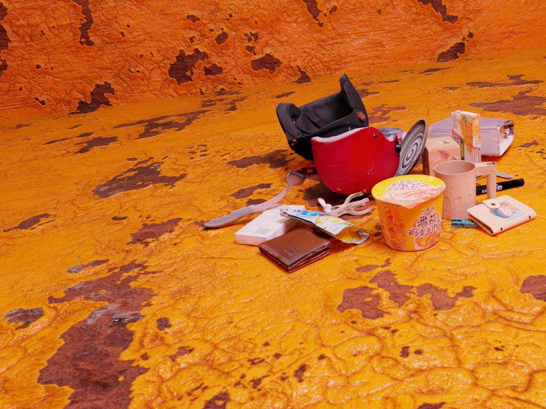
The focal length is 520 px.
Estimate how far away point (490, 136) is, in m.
1.372
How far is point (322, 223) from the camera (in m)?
1.049
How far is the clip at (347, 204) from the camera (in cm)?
115.1
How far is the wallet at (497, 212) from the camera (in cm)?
103.2
